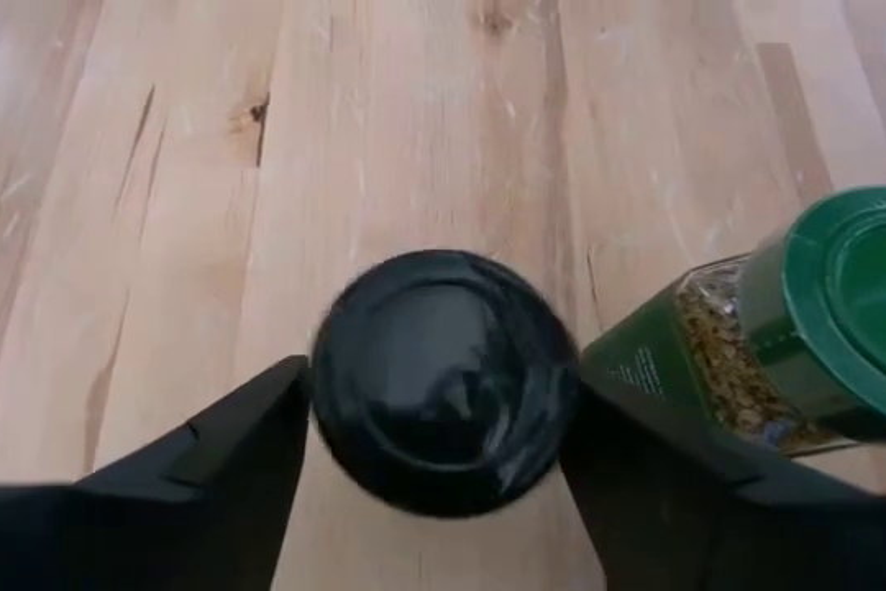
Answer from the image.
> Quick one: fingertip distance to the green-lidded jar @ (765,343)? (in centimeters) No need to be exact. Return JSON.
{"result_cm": 6}
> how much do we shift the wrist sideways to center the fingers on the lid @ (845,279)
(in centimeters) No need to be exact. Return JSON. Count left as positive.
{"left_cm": -7}
